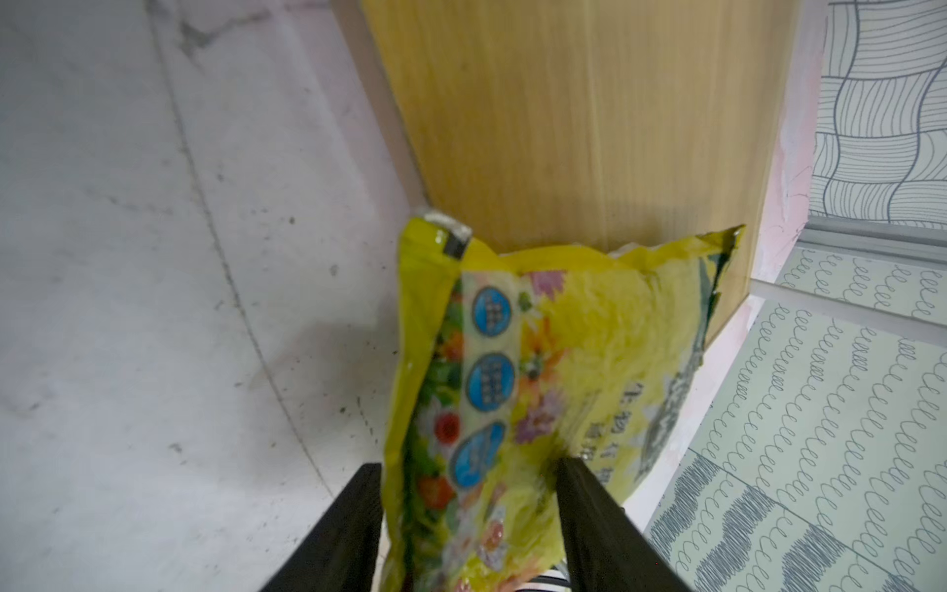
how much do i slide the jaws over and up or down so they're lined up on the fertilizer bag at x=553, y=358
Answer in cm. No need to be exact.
About 2 cm right and 4 cm up.
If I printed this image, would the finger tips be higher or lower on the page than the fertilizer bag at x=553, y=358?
In the image, the finger tips appear lower than the fertilizer bag at x=553, y=358.
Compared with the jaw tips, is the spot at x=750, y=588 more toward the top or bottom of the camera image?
The spot at x=750, y=588 is nearer the bottom of the camera image than the jaw tips.
